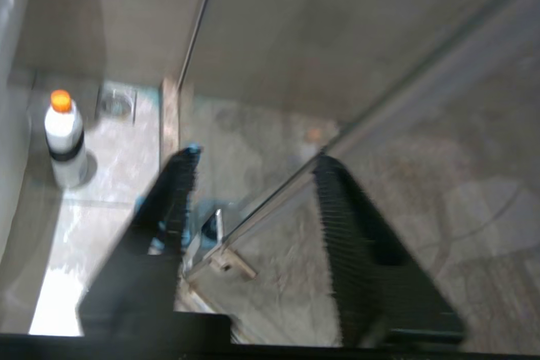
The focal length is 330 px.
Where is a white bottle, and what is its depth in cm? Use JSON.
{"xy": [64, 122], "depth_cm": 50.6}
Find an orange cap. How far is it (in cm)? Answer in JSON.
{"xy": [61, 100], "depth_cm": 49.3}
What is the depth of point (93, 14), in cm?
68.8
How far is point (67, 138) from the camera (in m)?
0.521
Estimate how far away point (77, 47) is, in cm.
75.5
